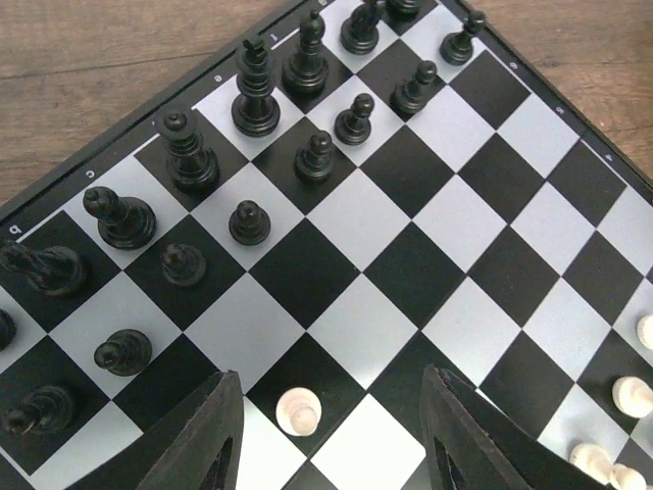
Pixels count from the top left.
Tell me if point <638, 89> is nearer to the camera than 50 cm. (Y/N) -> Y
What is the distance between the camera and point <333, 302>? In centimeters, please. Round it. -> 15 cm
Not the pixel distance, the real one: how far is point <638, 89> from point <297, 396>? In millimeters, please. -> 252 mm
